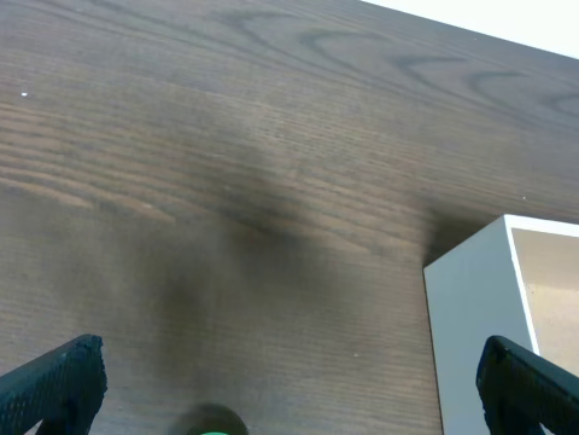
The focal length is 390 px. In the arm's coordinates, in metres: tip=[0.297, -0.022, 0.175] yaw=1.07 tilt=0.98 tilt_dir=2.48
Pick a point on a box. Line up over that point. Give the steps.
Box: pixel (553, 284)
Spot straight below the gripper: (220, 406)
Error right in the image ≈ 0.282 m
Error up in the image ≈ 0.101 m
Image right, in the arm's axes = (cos(yaw), sin(yaw)) = (cos(1.07), sin(1.07)) = (0.480, 0.877)
Image up, in the arm's axes = (-sin(yaw), cos(yaw)) = (-0.877, 0.480)
Move = error right × image right + error up × image up = 0.282 × (0.480, 0.877) + 0.101 × (-0.877, 0.480) = (0.047, 0.296) m
Goal = tip + move = (0.297, -0.022) + (0.047, 0.296) = (0.344, 0.274) m
Length of the move = √(0.047² + 0.296²) = 0.300 m
Lined up to begin with (within 0.02 m)? 0.300 ≥ 0.02, so no
